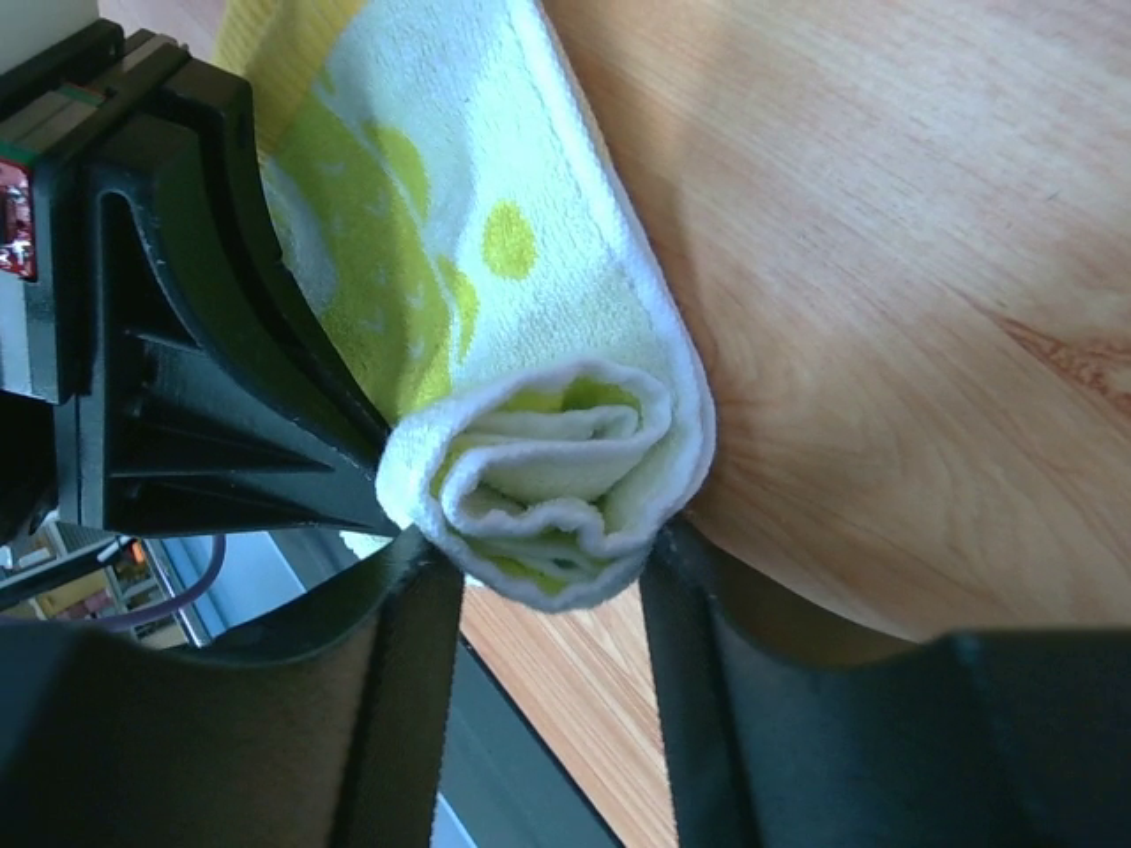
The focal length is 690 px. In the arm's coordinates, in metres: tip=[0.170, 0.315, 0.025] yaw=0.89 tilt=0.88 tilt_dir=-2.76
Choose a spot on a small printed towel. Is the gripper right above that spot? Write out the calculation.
Small printed towel: at (465, 242)
Spot straight below the gripper: (602, 487)
Error right in the picture ≈ -0.027 m
Error up in the picture ≈ 0.054 m
Picture right, in the arm's axes = (cos(yaw), sin(yaw)) = (cos(0.89), sin(0.89)) = (0.629, 0.777)
Picture up, in the arm's axes = (-sin(yaw), cos(yaw)) = (-0.777, 0.629)
Move = error right · picture right + error up · picture up = -0.027 · (0.629, 0.777) + 0.054 · (-0.777, 0.629) = (-0.059, 0.013) m
New position = tip + move = (0.170, 0.315) + (-0.059, 0.013) = (0.111, 0.328) m
Length of the move = √((-0.059)² + 0.013²) = 0.060 m
Lined up (within 0.02 m)? 0.060 ≥ 0.02, so no
